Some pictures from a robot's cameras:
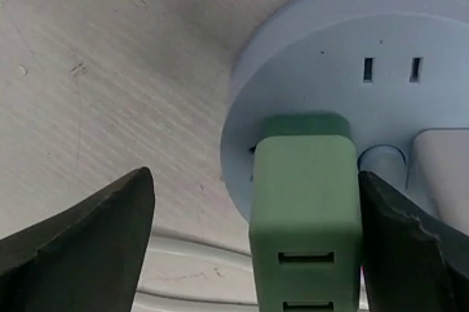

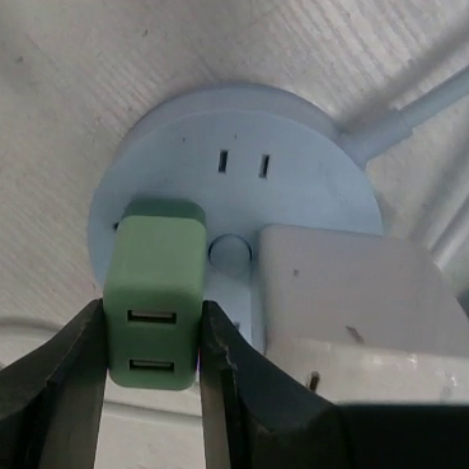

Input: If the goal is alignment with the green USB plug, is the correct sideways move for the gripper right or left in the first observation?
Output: Right
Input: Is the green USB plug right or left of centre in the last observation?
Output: Left
